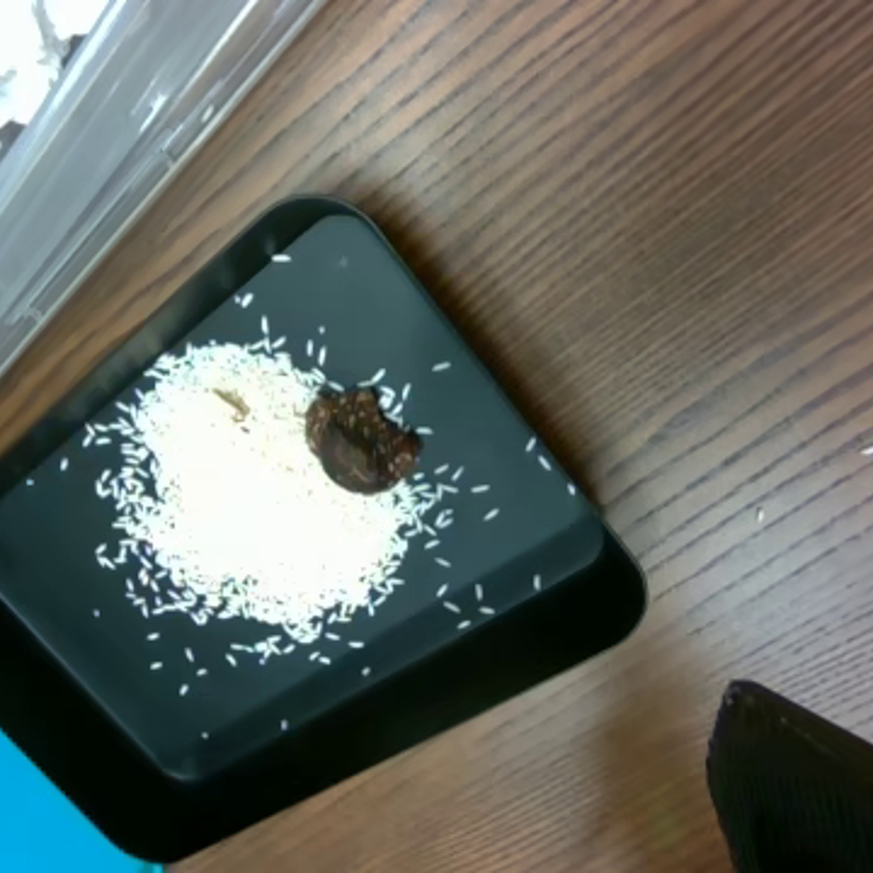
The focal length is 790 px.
What is the forward (approach-axis) distance from the jaw tips to the black tray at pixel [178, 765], in m? A rough figure will do. Answer: 0.21 metres
Estimate how far the black tray sits to the left or right of the gripper tips. [m] A rough figure will do. Answer: left by 0.08 metres
